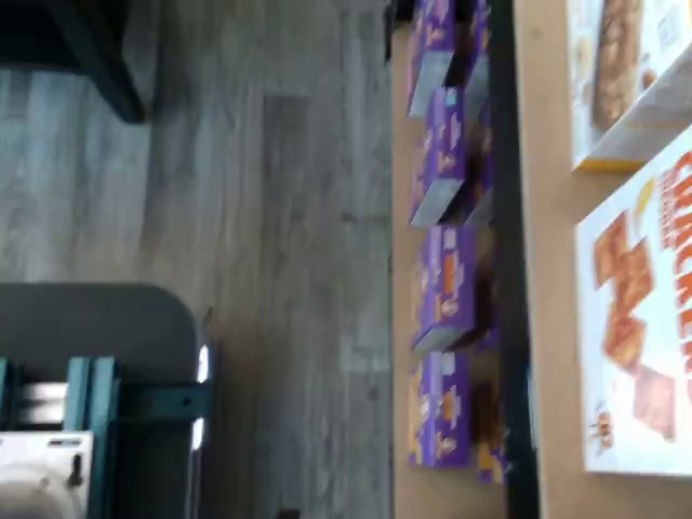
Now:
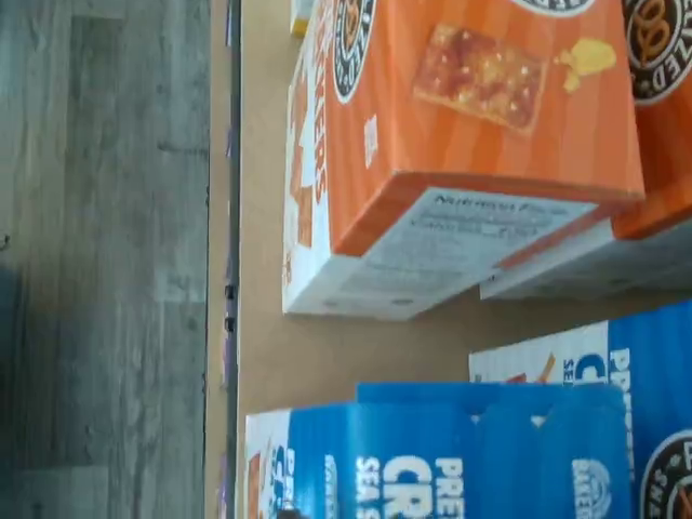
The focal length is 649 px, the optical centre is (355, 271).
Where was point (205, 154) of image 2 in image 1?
[385, 222]
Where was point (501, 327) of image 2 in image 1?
out of view
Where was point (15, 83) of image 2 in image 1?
[215, 164]
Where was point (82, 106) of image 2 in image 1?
[274, 183]
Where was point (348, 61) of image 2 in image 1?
out of view
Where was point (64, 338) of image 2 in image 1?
[259, 406]
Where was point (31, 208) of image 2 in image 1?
[230, 280]
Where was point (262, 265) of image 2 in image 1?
[562, 420]
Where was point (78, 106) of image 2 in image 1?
[270, 183]
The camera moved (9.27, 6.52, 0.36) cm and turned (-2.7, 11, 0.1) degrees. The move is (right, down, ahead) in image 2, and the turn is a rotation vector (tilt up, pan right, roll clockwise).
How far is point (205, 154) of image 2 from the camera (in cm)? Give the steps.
Match in image 1: (385, 222)
Lens distortion: small
Corrected for the turn = (385, 222) rotated by (2.7, -11, -0.1) degrees = (259, 190)
Disparity in x = 259 - 205 = 54 px
Pixels from centre = 259 - 355 = -96 px
Depth = (focal length × move right - pixels from centre × move ahead) / disparity = (649 × 9.27 - (-96) × 0.36) / 54 = (6016.23 - (-34.56)) / 54 = 6050.79 / 54 = 112.1 cm
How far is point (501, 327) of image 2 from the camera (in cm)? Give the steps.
Match in image 1: out of view, so can't triangulate
Estimated depth ≈ 38.5 cm
